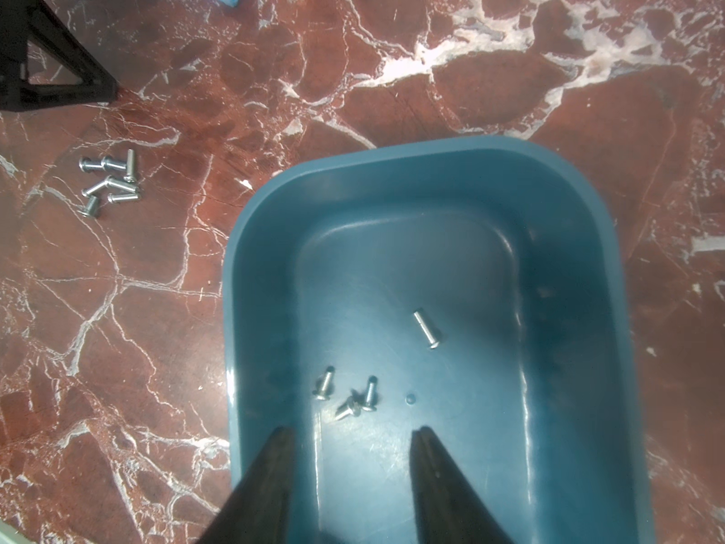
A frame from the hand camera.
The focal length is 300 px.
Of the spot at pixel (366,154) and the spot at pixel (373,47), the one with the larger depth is the spot at pixel (373,47).
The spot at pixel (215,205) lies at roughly 21.3 centimetres from the camera.
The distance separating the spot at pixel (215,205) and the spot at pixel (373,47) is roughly 14.7 centimetres.
